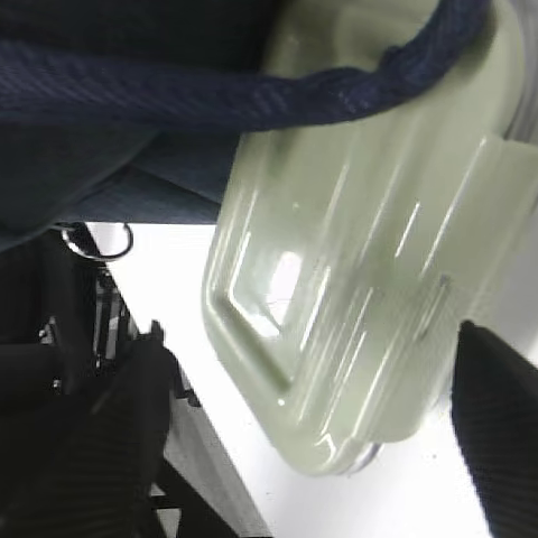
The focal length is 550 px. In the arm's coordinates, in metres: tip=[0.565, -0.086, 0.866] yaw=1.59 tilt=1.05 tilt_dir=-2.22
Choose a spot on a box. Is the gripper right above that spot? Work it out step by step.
Box: pixel (381, 246)
Spot straight below the gripper: (413, 357)
Error right in the picture ~ -0.003 m
Error up in the picture ~ 0.029 m
Picture right, in the arm's axes = (cos(yaw), sin(yaw)) = (cos(1.59), sin(1.59)) = (-0.019, 1.000)
Picture up, in the arm's axes = (-sin(yaw), cos(yaw)) = (-1.000, -0.019)
Move = error right * picture right + error up * picture up = -0.003 * (-0.019, 1.000) + 0.029 * (-1.000, -0.019) = (-0.029, -0.004) m
Target = tip + move = (0.565, -0.086) + (-0.029, -0.004) = (0.536, -0.090) m
Length of the move = sqrt((-0.029)**2 + (-0.004)**2) = 0.029 m
Lined up (within 0.02 m)? 0.029 >= 0.02, so no
